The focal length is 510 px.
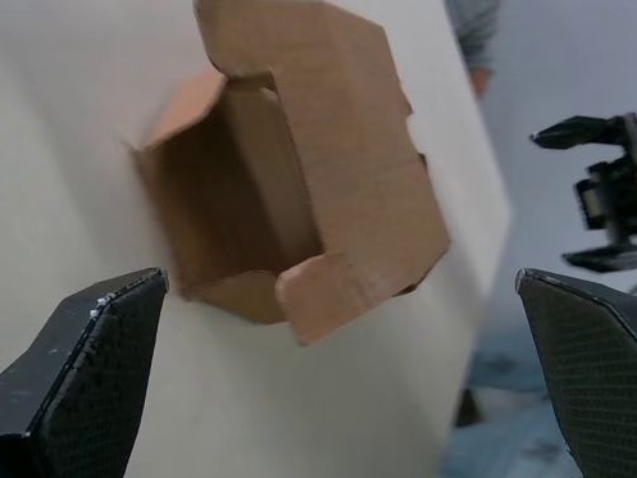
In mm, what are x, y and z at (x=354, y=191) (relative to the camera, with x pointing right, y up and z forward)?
(12, 16, 175)

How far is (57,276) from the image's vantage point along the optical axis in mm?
142

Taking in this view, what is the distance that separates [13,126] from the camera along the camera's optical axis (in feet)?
0.464

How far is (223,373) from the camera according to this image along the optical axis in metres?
0.184

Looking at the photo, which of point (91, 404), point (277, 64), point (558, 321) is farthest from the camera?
point (277, 64)

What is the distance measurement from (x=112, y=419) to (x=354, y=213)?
0.377 feet

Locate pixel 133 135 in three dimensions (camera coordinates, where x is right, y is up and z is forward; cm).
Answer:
(-6.5, 3.7, 17.7)

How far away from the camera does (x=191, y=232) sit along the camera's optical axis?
0.616 ft

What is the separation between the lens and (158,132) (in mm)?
185

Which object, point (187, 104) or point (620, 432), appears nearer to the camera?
point (620, 432)

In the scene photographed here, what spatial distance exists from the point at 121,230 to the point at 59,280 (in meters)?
0.028

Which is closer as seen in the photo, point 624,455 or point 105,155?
point 624,455

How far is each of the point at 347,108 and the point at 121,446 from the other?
138 mm

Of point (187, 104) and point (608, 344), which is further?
point (187, 104)

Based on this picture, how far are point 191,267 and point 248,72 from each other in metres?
0.074

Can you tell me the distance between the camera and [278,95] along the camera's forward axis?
0.156m

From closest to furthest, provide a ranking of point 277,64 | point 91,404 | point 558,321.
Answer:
point 91,404 < point 558,321 < point 277,64

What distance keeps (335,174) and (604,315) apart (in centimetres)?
10.4

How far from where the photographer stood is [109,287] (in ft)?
0.263

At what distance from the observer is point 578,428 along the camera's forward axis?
0.083 meters

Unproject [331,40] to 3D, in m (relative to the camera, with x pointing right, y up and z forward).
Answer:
(0.004, 0.070, 0.180)

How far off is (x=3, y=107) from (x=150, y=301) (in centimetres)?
9.4

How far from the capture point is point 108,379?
7.0 centimetres
